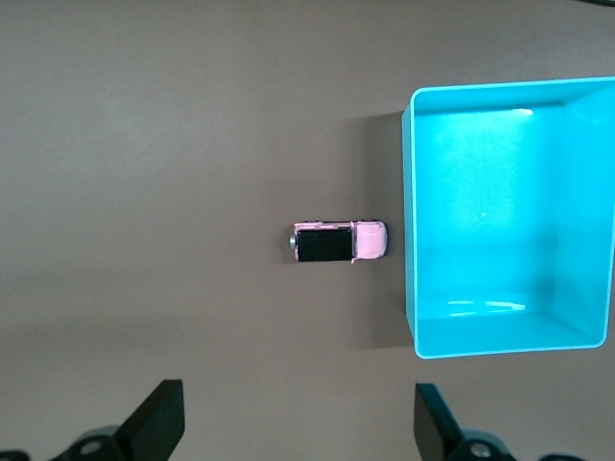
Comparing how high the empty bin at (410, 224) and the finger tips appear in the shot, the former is higher.
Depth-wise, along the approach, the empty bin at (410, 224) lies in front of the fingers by 33.0 centimeters.
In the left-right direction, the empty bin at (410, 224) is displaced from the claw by 11.4 centimeters to the right.
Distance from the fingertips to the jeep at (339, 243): 36.0 centimeters.
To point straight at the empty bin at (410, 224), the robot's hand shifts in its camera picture up.
